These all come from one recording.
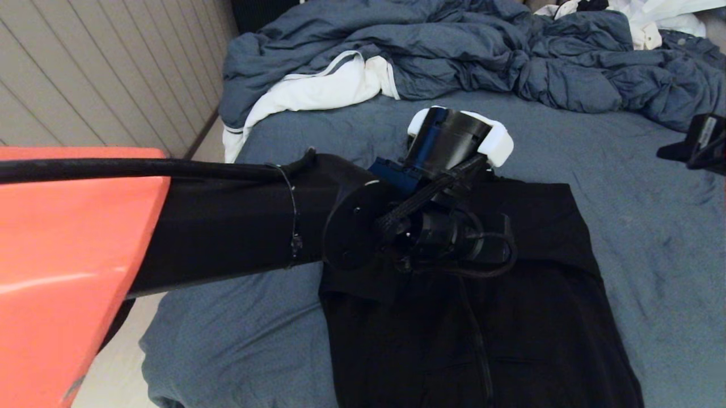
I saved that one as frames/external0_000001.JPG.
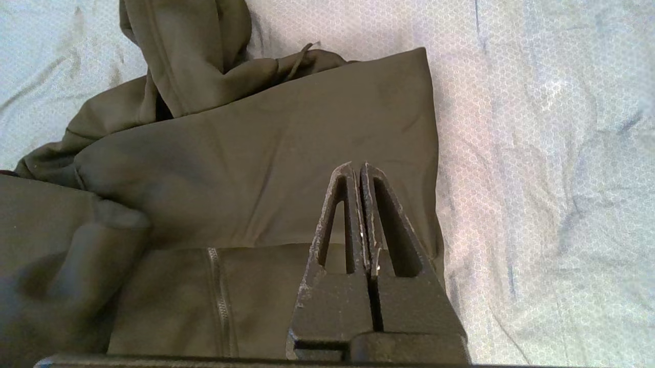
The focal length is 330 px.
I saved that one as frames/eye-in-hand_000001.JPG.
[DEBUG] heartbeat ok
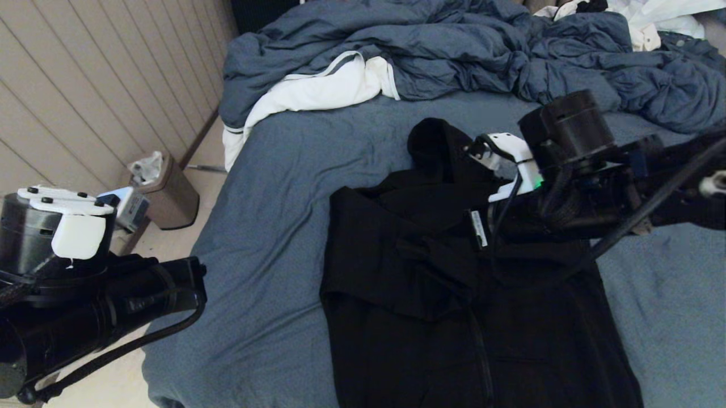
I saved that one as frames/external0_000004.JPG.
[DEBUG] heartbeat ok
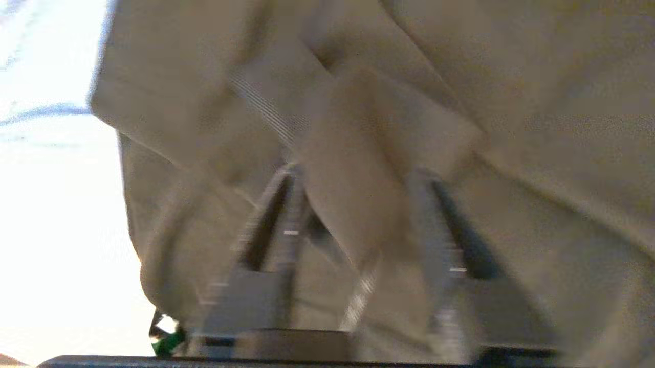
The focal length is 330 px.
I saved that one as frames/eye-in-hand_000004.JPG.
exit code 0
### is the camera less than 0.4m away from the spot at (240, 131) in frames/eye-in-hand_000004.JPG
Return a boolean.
True

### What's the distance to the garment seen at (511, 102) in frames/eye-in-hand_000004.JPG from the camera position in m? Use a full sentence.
In camera coordinates, the garment seen at (511, 102) in frames/eye-in-hand_000004.JPG has a depth of 0.230m.

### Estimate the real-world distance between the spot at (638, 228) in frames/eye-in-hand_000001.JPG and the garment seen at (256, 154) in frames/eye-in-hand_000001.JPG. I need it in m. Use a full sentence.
The straight-line distance between the spot at (638, 228) in frames/eye-in-hand_000001.JPG and the garment seen at (256, 154) in frames/eye-in-hand_000001.JPG is 0.416m.

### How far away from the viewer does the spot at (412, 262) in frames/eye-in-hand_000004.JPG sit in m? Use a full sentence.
The spot at (412, 262) in frames/eye-in-hand_000004.JPG appears at a camera distance of 0.278m.

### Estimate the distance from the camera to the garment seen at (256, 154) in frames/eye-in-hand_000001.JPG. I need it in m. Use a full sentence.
The camera is separated from the garment seen at (256, 154) in frames/eye-in-hand_000001.JPG by 0.376m.

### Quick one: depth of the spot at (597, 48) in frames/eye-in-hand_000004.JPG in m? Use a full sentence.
The spot at (597, 48) in frames/eye-in-hand_000004.JPG sits 0.210m from the camera.

